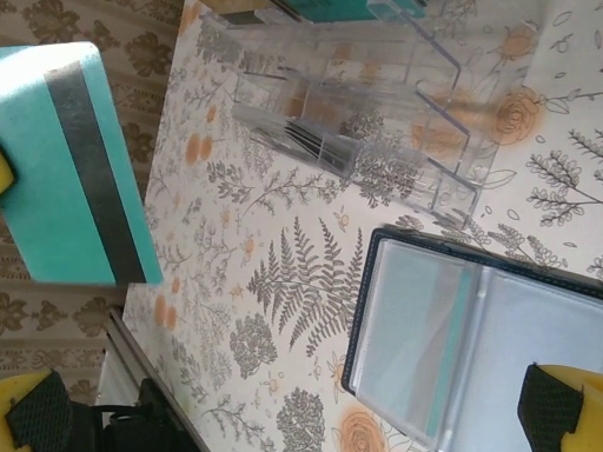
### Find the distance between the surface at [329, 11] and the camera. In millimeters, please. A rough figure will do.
229

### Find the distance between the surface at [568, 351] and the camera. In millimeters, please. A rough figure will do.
183

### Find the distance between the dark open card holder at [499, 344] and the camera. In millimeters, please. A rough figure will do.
208

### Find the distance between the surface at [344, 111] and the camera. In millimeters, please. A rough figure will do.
330

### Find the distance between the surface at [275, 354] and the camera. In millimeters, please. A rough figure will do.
363

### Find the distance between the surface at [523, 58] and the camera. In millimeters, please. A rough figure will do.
225

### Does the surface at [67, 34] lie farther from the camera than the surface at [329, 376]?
Yep

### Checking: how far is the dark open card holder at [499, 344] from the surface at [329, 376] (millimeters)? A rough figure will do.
133

